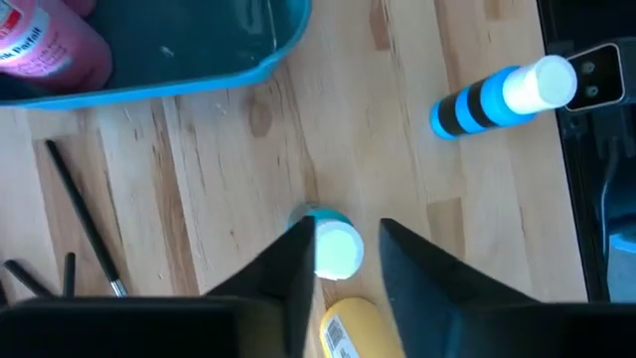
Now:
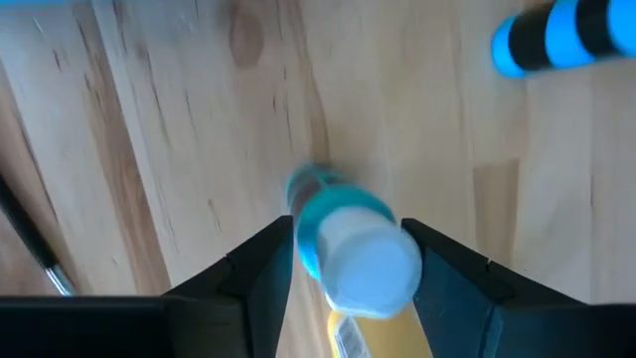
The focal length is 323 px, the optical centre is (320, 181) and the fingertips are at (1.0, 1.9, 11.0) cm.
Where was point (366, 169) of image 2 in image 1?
[345, 205]
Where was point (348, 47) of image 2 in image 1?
[329, 122]
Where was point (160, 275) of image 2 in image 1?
[192, 288]
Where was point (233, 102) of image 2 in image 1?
[250, 160]
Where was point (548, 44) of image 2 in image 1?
[458, 118]
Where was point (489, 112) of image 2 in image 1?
[433, 163]
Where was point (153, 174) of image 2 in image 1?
[192, 212]
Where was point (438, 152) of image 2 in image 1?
[399, 193]
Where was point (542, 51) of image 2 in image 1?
[456, 122]
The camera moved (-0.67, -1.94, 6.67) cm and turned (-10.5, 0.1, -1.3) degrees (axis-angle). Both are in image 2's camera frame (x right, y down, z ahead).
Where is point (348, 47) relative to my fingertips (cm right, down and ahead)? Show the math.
In image 1: (329, 122)
Lens distortion: small
Without the rotation = (329, 122) rotated by (10.5, -0.1, 1.3) degrees = (331, 58)
Parallax in x = 331 − 348 = -17 px
Pixels from centre = 331 − 320 = 11 px
Depth = (focal length × move right − pixels from centre × move ahead) / parallax = (323 × (-0.67) − 11 × 6.67) / (-17) = (-216.41 − 73.37) / (-17) = -289.78 / (-17) = 17.0 cm
Right of the camera = (x − centre x) × depth / focal length = (348 − 320) × 17.0 / 323 = 1.5 cm
Down from the camera = (y − centre y) × depth / focal length = (47 − 181) × 17.0 / 323 = -7.1 cm
From the fingertips = (right, down, depth) − fingertips = (1.5, -7.1, 17.0) − (1.0, 1.9, 11.0) = (0.5, -9.0, 6.0) cm
Between the fingers? no
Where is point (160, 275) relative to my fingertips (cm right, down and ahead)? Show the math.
In image 1: (192, 288)
Lens distortion: small
Without the rotation = (192, 288) rotated by (10.5, -0.1, 1.3) degrees = (195, 223)
Parallax in y = 223 − 275 = -52 px
Pixels from centre = 223 − 181 = 42 px
Depth = (focal length × move down − pixels from centre × move ahead) / parallax = (323 × (-1.94) − 42 × 6.67) / (-52) = (-626.62 − 280.14) / (-52) = -906.76 / (-52) = 17.4 cm
Right of the camera = (x − centre x) × depth / focal length = (160 − 320) × 17.4 / 323 = -8.6 cm
Down from the camera = (y − centre y) × depth / focal length = (275 − 181) × 17.4 / 323 = 5.1 cm
From the fingertips = (right, down, depth) − fingertips = (-8.6, 5.1, 17.4) − (1.0, 1.9, 11.0) = (-9.6, 3.2, 6.4) cm
Between the fingers? no
